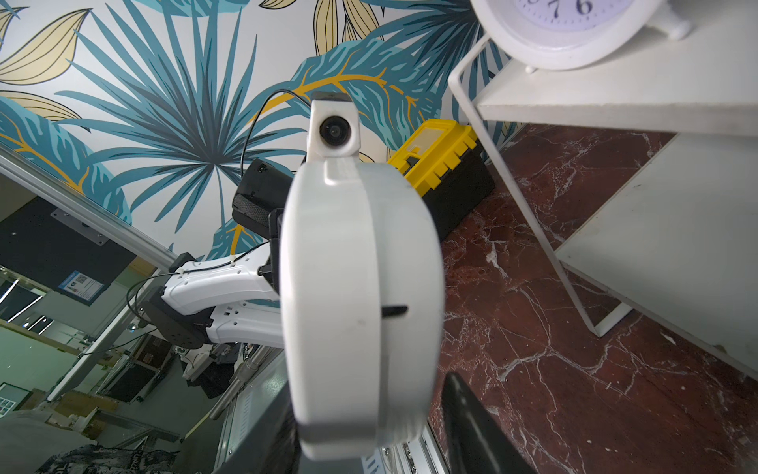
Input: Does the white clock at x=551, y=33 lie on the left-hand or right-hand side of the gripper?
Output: Right
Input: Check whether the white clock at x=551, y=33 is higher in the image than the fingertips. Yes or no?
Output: Yes
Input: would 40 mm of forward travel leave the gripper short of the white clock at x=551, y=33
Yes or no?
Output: Yes
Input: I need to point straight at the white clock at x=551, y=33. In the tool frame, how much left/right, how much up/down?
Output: Right: 86 mm / up: 111 mm
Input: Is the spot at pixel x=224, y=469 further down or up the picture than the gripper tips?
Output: Down
